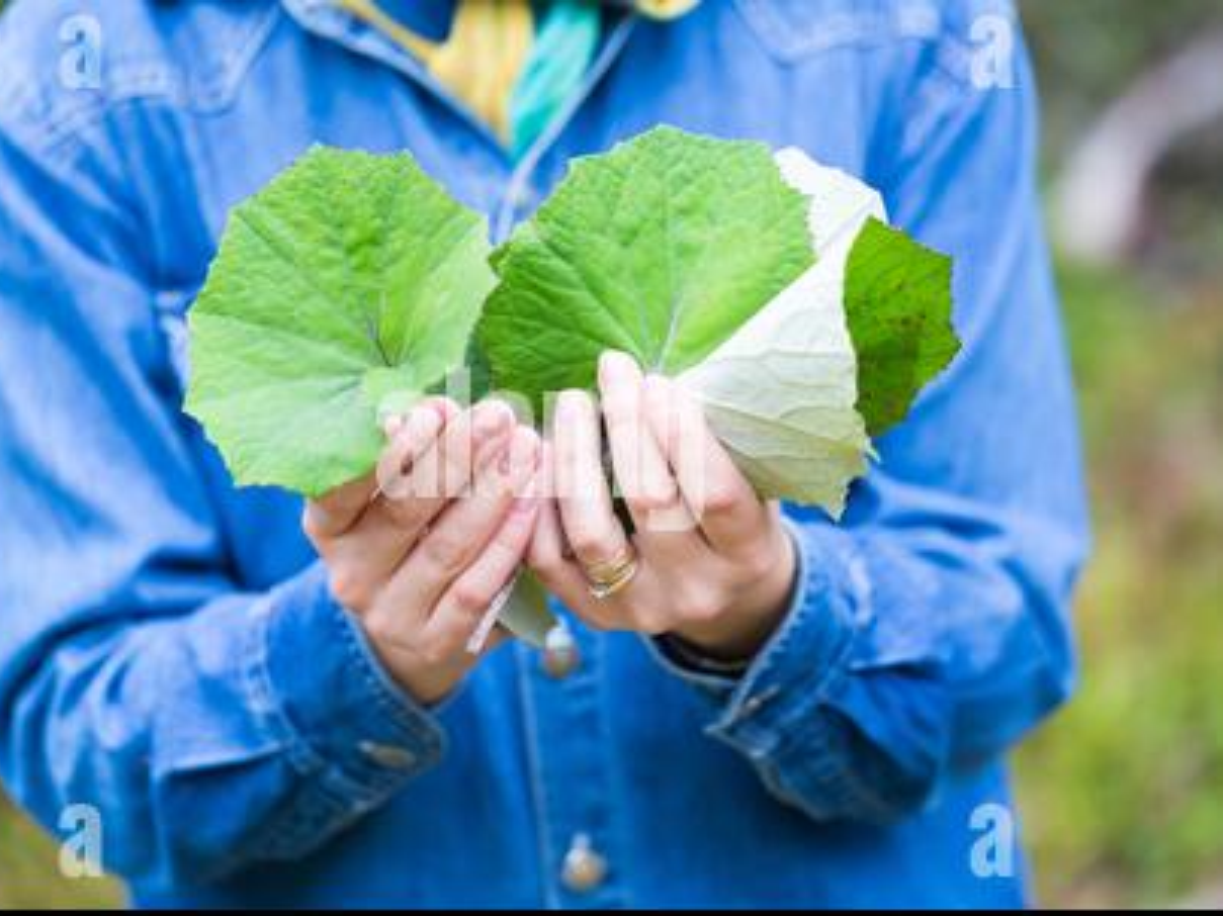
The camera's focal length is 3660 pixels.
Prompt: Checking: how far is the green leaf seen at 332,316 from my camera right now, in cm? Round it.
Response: The green leaf seen at 332,316 sits about 141 centimetres away.

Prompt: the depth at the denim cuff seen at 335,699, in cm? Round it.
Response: The depth is 151 centimetres.

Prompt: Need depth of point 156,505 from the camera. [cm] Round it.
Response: The depth is 156 centimetres.

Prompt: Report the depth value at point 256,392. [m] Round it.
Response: About 1.39 metres.

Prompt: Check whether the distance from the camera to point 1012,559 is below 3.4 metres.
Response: Yes.

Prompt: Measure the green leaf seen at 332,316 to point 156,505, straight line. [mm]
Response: Estimated: 195 millimetres.

